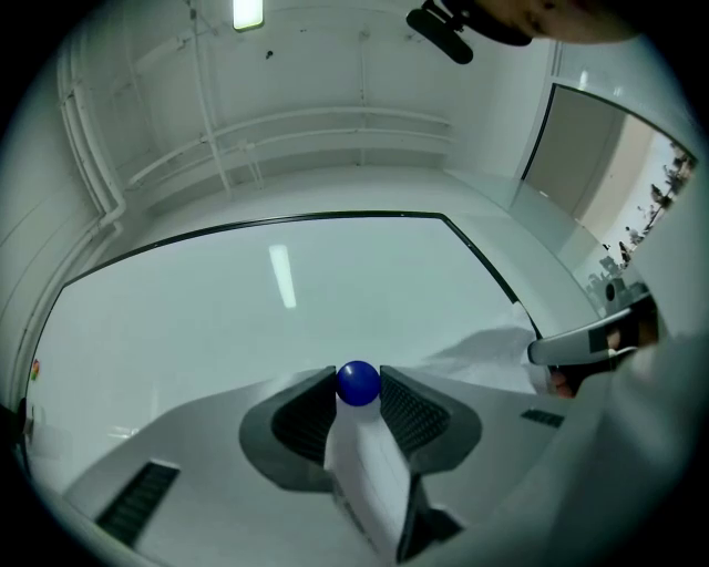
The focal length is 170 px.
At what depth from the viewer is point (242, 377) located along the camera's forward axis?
103mm

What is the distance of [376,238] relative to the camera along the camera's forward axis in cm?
22.7

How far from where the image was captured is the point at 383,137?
1.360 metres

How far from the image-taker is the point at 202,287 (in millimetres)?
150

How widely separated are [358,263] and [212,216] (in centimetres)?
145.8

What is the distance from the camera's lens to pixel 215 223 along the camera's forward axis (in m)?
0.931

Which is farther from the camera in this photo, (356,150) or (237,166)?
(356,150)

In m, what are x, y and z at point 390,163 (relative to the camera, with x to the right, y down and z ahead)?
(0.419, -1.442, 1.722)

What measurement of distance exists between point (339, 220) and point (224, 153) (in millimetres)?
1827

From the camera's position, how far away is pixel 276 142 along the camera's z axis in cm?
116.0

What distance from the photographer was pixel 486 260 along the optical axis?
0.230 m

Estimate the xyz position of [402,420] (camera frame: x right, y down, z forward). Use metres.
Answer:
(0.025, 0.073, 0.073)

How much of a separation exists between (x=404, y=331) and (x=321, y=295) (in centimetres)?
8.4

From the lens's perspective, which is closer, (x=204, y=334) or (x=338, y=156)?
(x=204, y=334)

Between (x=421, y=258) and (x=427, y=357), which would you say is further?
(x=421, y=258)

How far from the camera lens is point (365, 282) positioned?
0.174m

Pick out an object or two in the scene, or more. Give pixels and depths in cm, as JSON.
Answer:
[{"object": "blue magnet", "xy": [358, 382], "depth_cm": 9.9}]

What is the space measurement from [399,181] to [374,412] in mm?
1619
